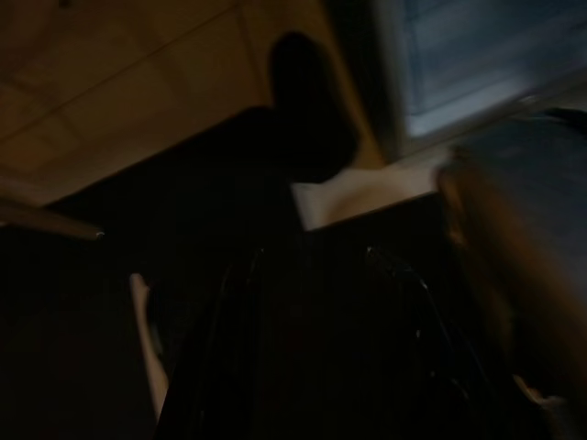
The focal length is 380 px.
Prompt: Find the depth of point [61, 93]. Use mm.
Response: 815

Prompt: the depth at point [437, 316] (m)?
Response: 0.077

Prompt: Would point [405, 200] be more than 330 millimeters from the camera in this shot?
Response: Yes

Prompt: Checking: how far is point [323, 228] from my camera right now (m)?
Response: 0.540

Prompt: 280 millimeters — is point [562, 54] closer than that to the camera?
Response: No

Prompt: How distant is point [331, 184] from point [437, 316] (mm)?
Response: 472

